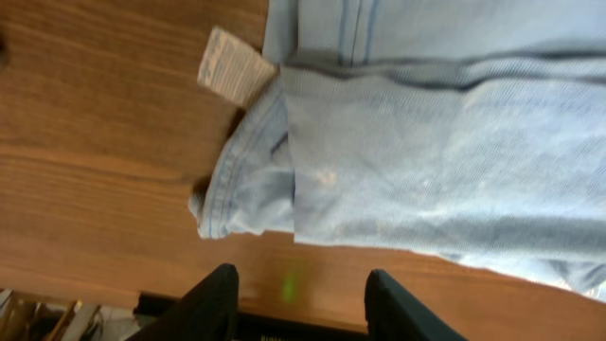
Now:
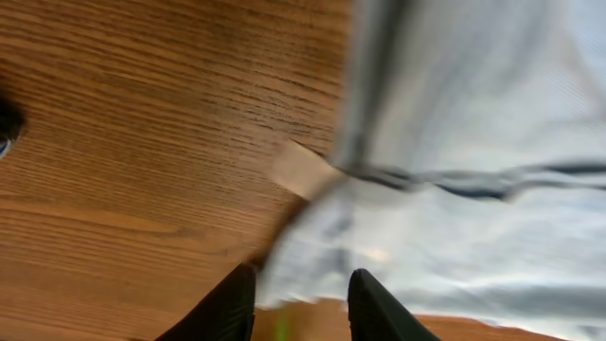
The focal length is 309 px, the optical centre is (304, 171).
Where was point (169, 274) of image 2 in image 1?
[174, 224]
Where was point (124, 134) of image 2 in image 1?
[117, 64]
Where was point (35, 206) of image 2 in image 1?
[30, 151]
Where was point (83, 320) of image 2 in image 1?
[93, 272]
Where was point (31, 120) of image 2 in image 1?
[12, 46]
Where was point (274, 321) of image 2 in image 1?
[281, 274]
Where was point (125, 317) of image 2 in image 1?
[133, 270]
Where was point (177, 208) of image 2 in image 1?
[179, 152]
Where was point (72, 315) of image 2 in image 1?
[81, 267]
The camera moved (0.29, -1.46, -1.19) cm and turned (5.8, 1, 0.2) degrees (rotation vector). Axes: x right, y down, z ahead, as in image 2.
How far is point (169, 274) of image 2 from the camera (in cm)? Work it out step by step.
In image 1: (174, 224)
Lens distortion: small
Corrected for the turn = (174, 224) rotated by (-5.8, -1, -0.2) degrees = (165, 258)
Shift in y = 258 − 274 = -16 px
Pixels from centre = 258 − 171 = 87 px
Depth = (focal length × move down − pixels from centre × move ahead) ÷ shift = (309 × (-1.46) − 87 × (-1.19)) ÷ (-16) = (-451.14 − (-103.53)) ÷ (-16) = -347.61 ÷ (-16) = 21.7 cm
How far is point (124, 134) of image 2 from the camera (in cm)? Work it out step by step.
In image 1: (117, 64)
Lens distortion: small
Corrected for the turn = (117, 64) rotated by (-5.8, -1, -0.2) degrees = (115, 98)
Shift in y = 98 − 134 = -36 px
Pixels from centre = 98 − 171 = -73 px
Depth = (focal length × move down − pixels from centre × move ahead) ÷ shift = (309 × (-1.46) − (-73) × (-1.19)) ÷ (-36) = (-451.14 − 86.87) ÷ (-36) = -538.01 ÷ (-36) = 14.9 cm
